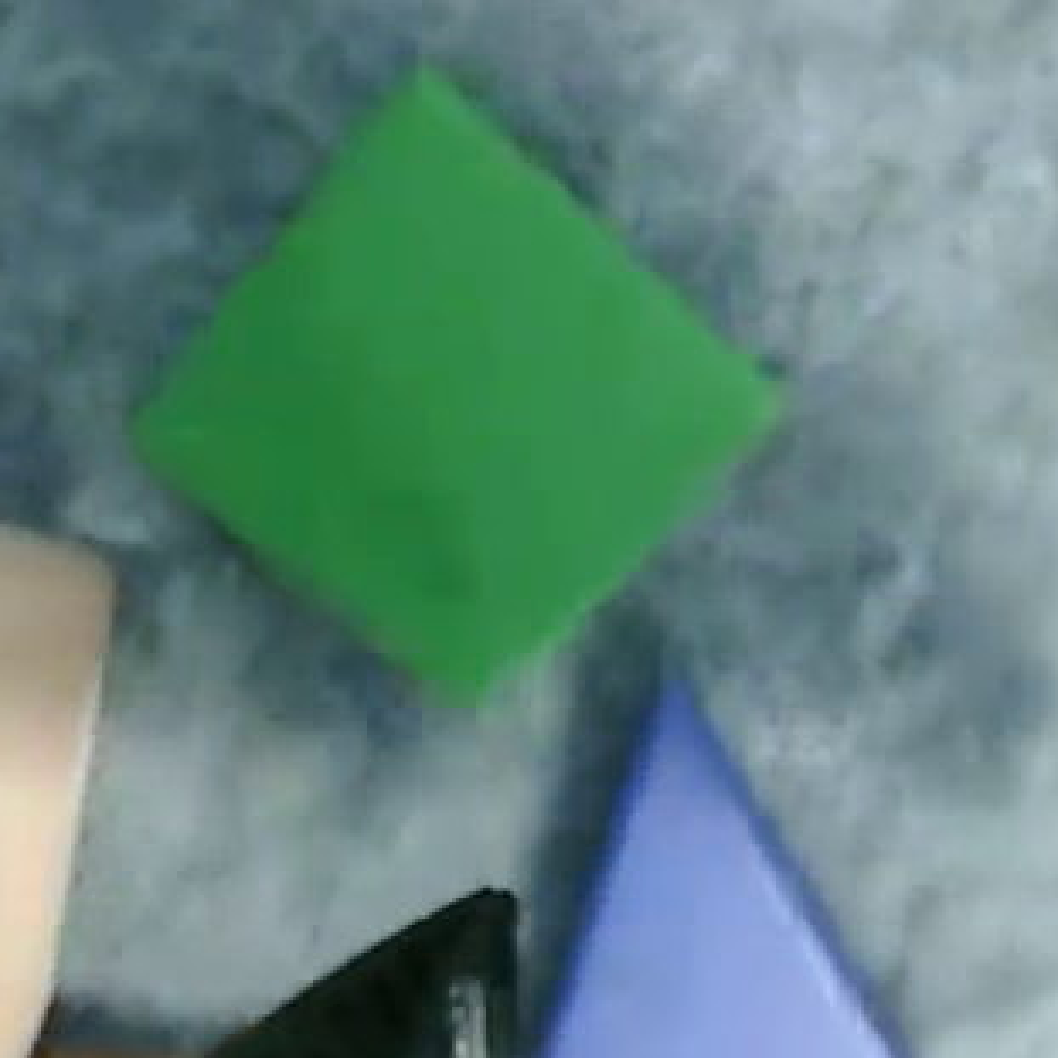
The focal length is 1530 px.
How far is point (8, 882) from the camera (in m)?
0.129
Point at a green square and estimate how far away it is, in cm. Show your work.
Location: (454, 413)
Edge pixels: (273, 252), (627, 574)
Span in the image = √((627 - 273)² + (574 - 252)²) = 479 px
True span ≈ 3.5 cm
Depth = focal length · true span / span in the image = 1530 · 3.5 / 479 = 11.2 cm
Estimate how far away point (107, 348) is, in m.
0.121
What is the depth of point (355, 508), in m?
0.115
